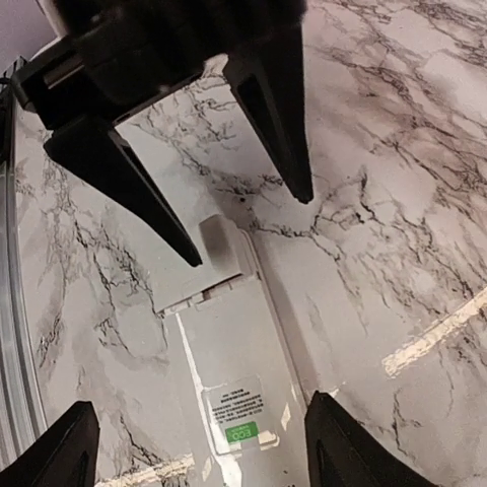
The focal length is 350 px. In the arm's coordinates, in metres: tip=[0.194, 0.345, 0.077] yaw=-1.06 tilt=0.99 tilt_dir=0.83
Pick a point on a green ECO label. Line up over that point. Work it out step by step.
Green ECO label: pixel (239, 433)
Going straight down, the gripper lands at: (253, 409)
Offset right in the image ≈ -0.007 m
Offset up in the image ≈ -0.011 m
Image right, in the arm's axes = (cos(yaw), sin(yaw)) = (cos(-1.06), sin(-1.06)) = (0.489, -0.872)
Image up, in the arm's axes = (-sin(yaw), cos(yaw)) = (0.872, 0.489)
Move = offset right * image right + offset up * image up = -0.007 * (0.489, -0.872) + (-0.011) * (0.872, 0.489) = (-0.013, 0.001) m
Goal = tip + move = (0.194, 0.345) + (-0.013, 0.001) = (0.181, 0.346) m
Length of the move = sqrt((-0.013)^2 + 0.001^2) = 0.013 m
Lined up before moving (within 0.02 m)? 0.013 < 0.02, so yes
